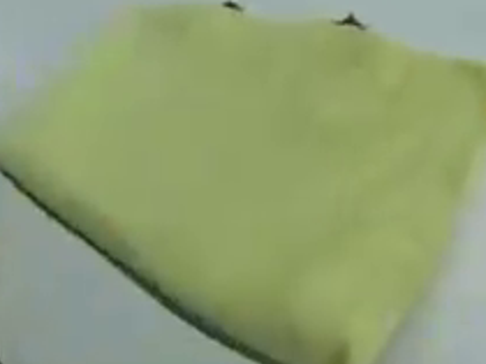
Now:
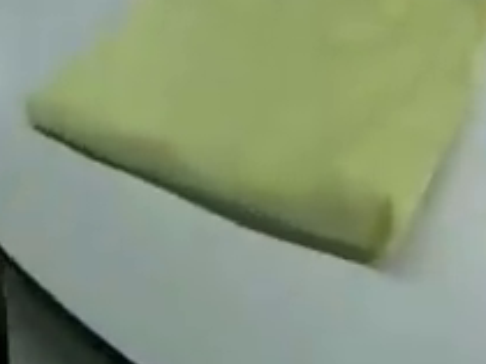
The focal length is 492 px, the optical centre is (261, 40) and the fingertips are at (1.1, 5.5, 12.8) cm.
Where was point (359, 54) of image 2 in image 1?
[344, 131]
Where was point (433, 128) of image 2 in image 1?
[416, 247]
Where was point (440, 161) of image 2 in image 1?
[421, 287]
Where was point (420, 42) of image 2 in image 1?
[414, 122]
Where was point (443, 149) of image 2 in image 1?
[425, 273]
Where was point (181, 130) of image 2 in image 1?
[141, 202]
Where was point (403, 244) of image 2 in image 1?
out of view
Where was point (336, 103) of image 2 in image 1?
[311, 192]
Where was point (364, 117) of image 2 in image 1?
[340, 215]
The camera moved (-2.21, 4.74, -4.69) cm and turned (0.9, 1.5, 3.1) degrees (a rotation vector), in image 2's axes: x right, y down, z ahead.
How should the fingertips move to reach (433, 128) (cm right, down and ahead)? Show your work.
Same point in image 1: (416, 247)
Lens distortion: too large to triangulate
Depth ≈ 26.4 cm
Right of the camera ≈ 9.8 cm
Down from the camera ≈ 5.0 cm
Offset = (right, down, depth) − fingertips = (9.8, 5.0, 26.4) − (1.1, 5.5, 12.8) = (8.7, -0.5, 13.6) cm
Between the fingers? no
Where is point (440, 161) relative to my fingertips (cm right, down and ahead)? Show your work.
Same point in image 1: (421, 287)
Lens distortion: too large to triangulate
Depth ≈ 24.5 cm
Right of the camera ≈ 9.6 cm
Down from the camera ≈ 6.5 cm
Offset = (right, down, depth) − fingertips = (9.6, 6.5, 24.5) − (1.1, 5.5, 12.8) = (8.5, 1.0, 11.7) cm
Between the fingers? no
